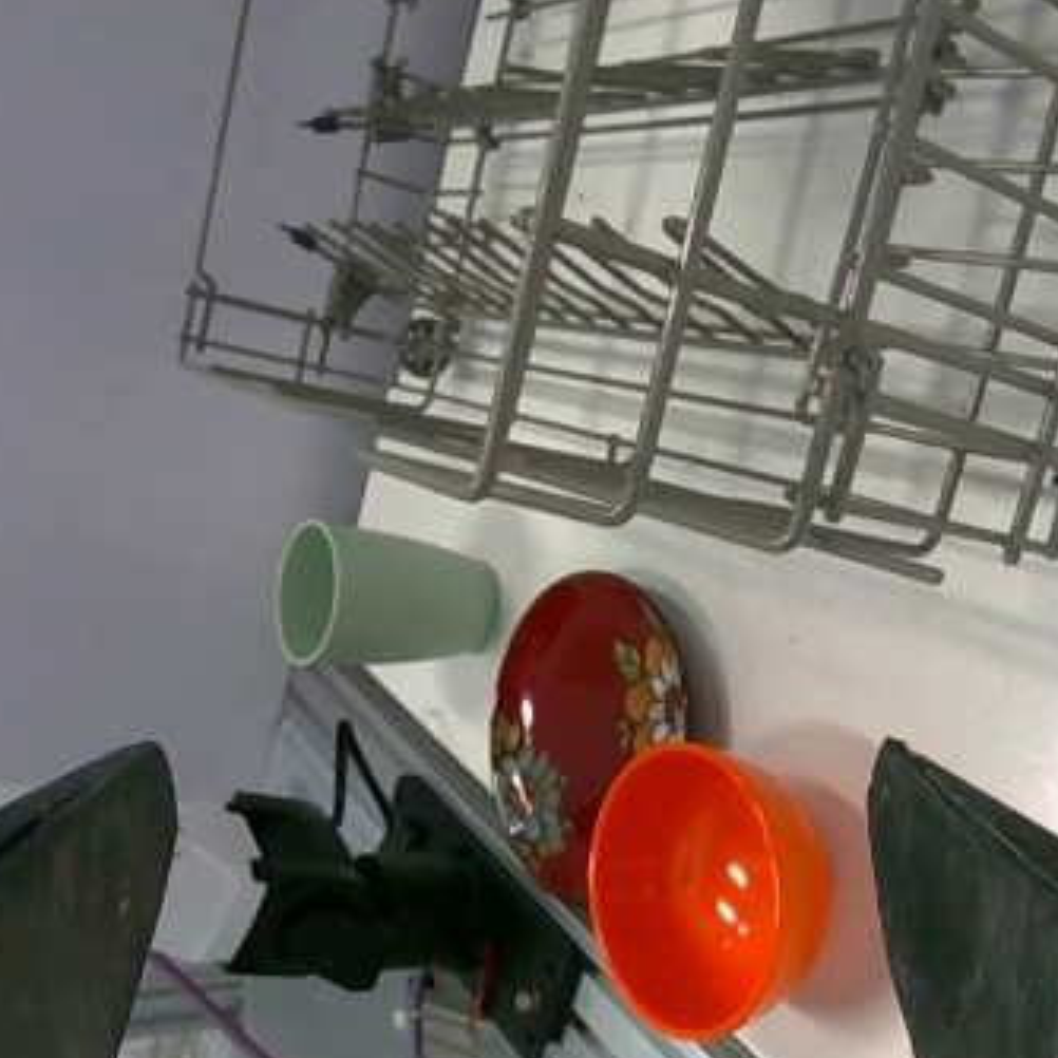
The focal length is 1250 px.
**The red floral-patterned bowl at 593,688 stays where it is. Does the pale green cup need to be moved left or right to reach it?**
Right

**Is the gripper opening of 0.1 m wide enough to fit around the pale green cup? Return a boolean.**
True

